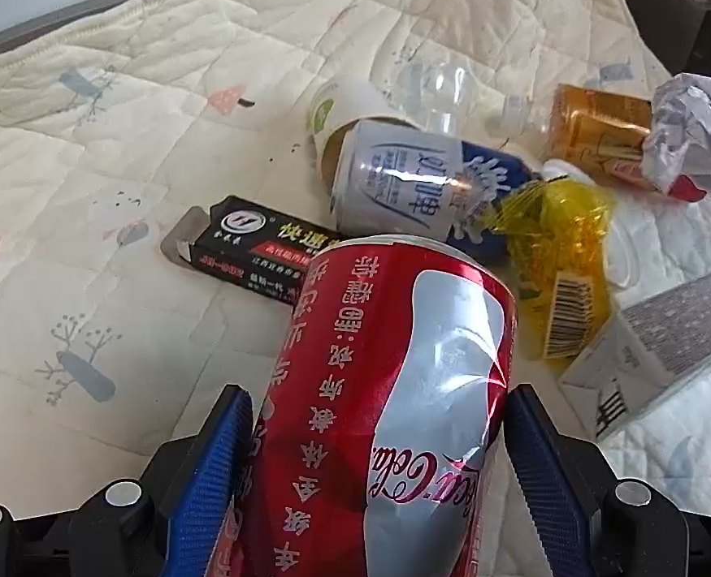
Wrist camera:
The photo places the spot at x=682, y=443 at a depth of 0.220 m.
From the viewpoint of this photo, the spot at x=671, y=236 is 0.324 m away.
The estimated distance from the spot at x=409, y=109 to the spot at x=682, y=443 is 0.298 m.
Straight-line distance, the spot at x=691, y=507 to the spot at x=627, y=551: 0.199 m.
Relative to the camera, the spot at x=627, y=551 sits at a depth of 0.062 m.
